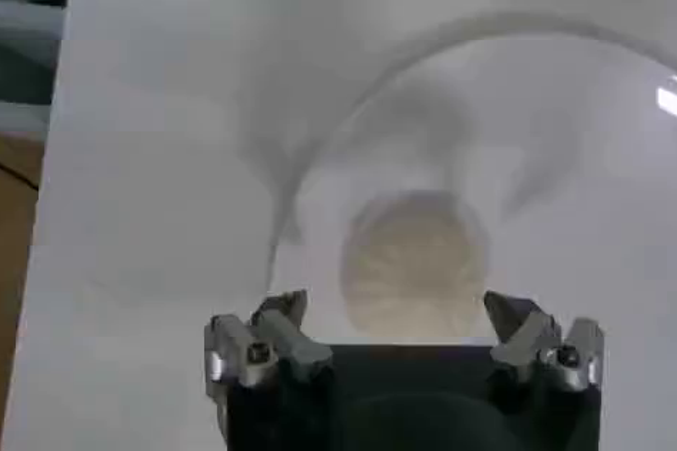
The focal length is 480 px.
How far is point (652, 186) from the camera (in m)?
0.298
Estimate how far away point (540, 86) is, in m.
0.288
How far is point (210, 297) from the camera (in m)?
0.282
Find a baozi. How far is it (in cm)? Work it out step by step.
Pixel: (416, 267)
Endpoints: (343, 264), (482, 264)
Span in the image = 482 - 343 = 139 px
True span ≈ 8.4 cm
Depth = focal length × true span / span in the image = 480 × 8.4 / 139 = 29.0 cm
